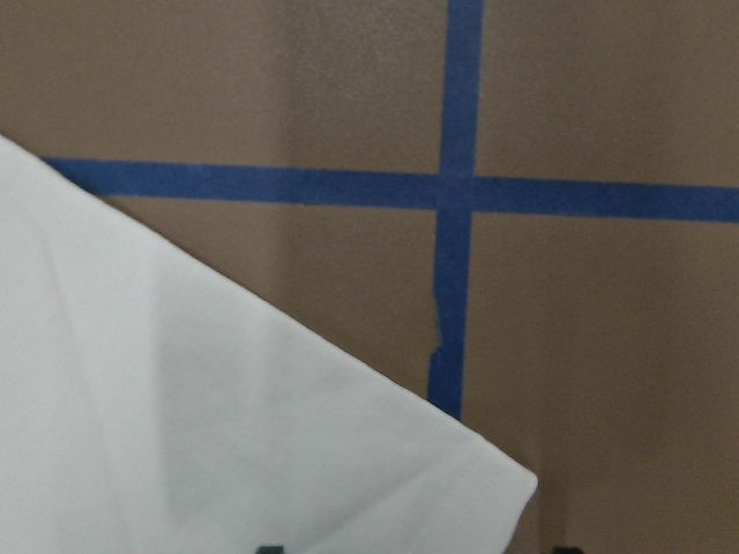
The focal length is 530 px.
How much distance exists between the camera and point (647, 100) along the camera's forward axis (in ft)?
0.50

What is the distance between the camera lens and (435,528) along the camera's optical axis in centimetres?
15.3

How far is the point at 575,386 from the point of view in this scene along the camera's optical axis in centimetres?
15.4

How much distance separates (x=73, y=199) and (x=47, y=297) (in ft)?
0.09

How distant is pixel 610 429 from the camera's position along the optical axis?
0.506 ft

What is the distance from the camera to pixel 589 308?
15.3 centimetres

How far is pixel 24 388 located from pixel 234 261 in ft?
0.23

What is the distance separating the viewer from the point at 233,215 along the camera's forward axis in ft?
0.50

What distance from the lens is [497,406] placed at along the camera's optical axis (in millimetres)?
154

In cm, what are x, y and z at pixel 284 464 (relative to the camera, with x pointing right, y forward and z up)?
(-2.5, 15.3, -5.4)

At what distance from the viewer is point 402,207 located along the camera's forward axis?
0.15 m

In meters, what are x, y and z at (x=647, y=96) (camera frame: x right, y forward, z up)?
(0.079, 0.152, 0.051)

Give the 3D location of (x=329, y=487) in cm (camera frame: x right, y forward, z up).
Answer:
(-1.2, 15.3, -6.1)

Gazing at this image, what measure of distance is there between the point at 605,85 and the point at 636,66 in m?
0.01

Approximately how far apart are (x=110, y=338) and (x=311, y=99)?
89 mm

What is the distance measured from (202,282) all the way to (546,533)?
12.3 cm

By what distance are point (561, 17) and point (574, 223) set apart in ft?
0.19

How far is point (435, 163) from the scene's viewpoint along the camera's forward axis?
0.15 meters
